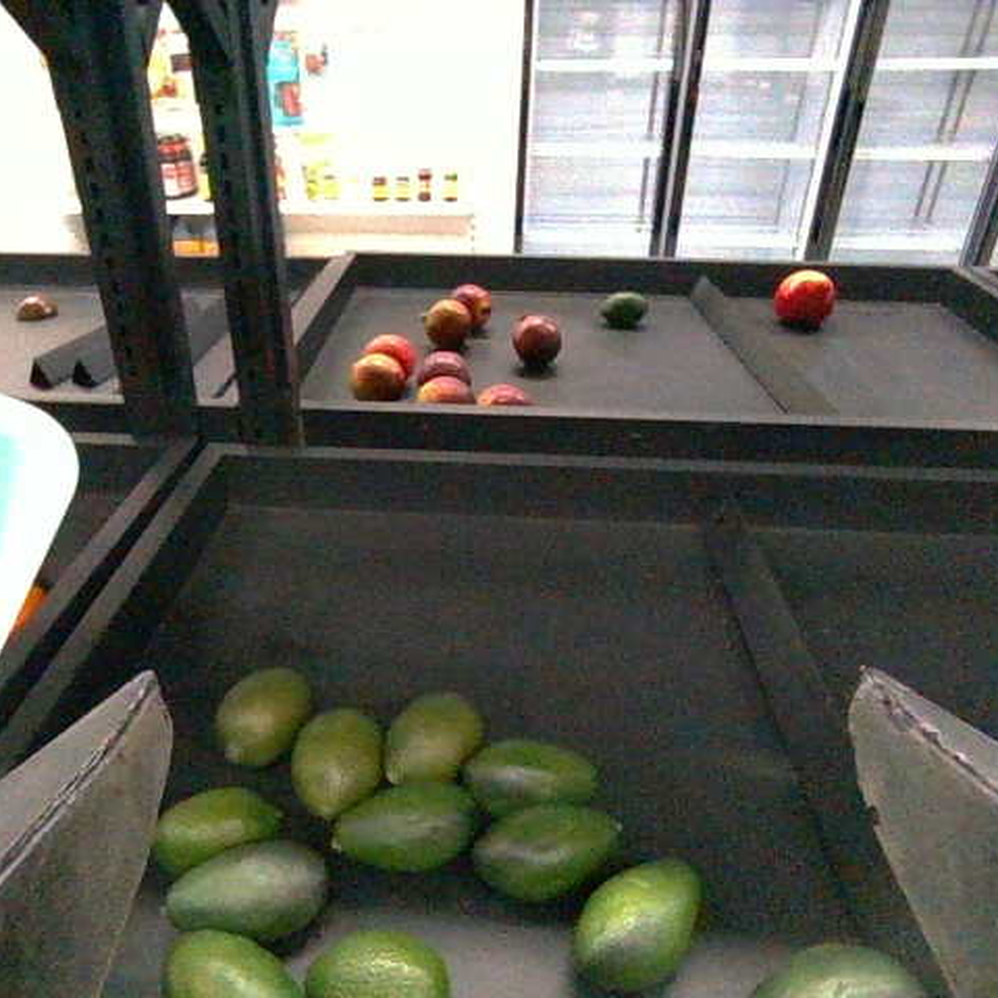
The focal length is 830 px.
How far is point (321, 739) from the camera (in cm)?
59.3
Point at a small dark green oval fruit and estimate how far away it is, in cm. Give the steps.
Location: (639, 920)
Edge pixels: (583, 910), (690, 937)
Span in the image = sqrt((690 - 583)**2 + (937 - 910)**2) = 110 px
True span ~ 6.2 cm
Distance = focal length * true span / span in the image = 830 * 6.2 / 110 = 46.8 cm
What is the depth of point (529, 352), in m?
1.269
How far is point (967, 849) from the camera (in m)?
0.081
